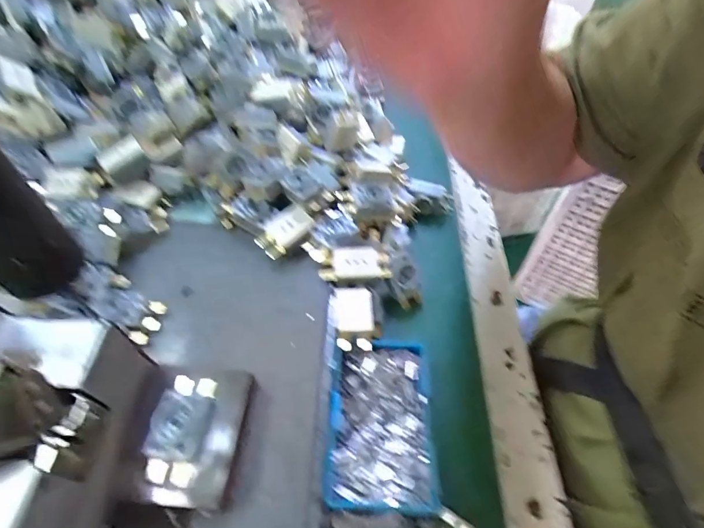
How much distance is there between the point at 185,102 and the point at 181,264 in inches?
6.71

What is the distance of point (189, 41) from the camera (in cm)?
45.6

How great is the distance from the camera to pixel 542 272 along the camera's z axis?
1077mm

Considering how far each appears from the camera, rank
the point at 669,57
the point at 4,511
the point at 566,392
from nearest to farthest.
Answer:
the point at 4,511
the point at 669,57
the point at 566,392

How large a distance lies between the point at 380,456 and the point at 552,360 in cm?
17.9

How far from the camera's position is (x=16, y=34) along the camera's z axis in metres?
0.422

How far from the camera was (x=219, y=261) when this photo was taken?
1.149ft

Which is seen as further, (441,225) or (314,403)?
(441,225)

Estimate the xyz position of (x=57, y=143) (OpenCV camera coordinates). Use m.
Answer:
(-0.276, -0.113, 0.370)

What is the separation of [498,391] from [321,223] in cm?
20.3

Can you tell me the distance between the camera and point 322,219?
35.4 centimetres

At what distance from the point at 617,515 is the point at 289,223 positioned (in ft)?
1.050

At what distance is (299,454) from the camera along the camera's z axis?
266 mm

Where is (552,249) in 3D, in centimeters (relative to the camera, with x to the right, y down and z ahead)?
(51.9, -3.7, 101.8)

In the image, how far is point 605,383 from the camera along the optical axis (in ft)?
1.001

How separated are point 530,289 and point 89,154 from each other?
1.111 m

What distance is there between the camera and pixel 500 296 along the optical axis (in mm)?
366

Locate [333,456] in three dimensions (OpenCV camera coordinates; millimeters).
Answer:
(-12, 132, 269)

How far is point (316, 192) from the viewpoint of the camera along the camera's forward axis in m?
0.346

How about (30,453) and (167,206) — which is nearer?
(30,453)

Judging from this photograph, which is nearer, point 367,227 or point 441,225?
point 367,227

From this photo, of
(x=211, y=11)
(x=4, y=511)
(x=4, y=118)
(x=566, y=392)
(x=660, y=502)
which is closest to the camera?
(x=4, y=511)

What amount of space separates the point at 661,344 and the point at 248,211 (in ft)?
1.061
